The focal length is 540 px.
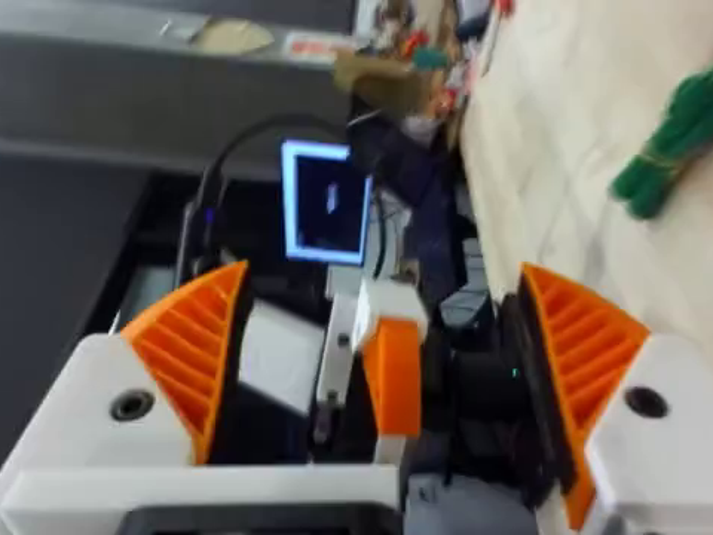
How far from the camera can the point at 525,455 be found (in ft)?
1.567

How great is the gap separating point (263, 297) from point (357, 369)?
0.100 m

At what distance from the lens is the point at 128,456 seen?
108 millimetres

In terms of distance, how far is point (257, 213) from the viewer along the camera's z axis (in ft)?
12.015

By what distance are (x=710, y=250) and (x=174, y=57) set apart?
10.069 ft

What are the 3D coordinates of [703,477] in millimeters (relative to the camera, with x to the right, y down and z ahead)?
(61, 37, 94)

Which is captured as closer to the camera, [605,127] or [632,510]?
[632,510]

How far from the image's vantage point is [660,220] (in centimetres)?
31.6

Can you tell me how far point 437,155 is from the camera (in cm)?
104.9

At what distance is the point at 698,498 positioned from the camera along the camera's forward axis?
0.090 metres

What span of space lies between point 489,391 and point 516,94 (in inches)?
14.02

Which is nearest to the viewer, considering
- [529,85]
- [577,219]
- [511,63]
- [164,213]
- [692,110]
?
[692,110]

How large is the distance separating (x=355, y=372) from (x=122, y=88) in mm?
3218

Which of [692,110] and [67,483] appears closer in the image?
[67,483]

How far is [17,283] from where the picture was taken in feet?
9.436

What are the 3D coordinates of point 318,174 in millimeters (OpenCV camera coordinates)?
(-133, -327, 1914)

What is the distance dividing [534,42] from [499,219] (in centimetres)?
20.2

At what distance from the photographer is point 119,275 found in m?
3.102

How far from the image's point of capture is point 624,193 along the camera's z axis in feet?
1.047

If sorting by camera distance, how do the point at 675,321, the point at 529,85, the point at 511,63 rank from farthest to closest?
1. the point at 511,63
2. the point at 529,85
3. the point at 675,321

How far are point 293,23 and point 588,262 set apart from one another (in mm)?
2932

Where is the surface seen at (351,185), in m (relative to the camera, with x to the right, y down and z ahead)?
(-0.018, -0.294, 1.932)

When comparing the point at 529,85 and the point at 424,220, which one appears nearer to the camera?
the point at 529,85
